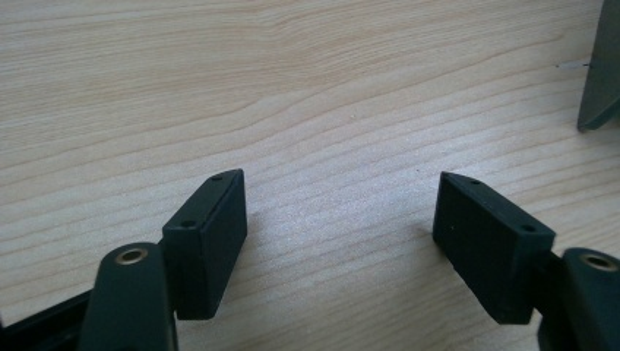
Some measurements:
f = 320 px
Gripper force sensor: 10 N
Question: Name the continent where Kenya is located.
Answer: Kenya is located in Africa.

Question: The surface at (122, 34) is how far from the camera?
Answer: About 0.157 m.

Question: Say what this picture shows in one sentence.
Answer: Two black gripper fingers are held open over a light wood-grain surface, with part of a dark object at the upper right edge.

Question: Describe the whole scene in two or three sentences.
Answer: A pale surface with wavy wood grain fills most of the view. Two dark gripper fingers reach in from the lower left and lower right, with nothing held between them. A dark, flat-sided object is partly visible at the upper right edge.

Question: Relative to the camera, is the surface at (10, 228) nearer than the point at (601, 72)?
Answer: Yes.

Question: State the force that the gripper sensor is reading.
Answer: 10 N

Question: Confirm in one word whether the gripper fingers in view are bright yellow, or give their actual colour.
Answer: Black

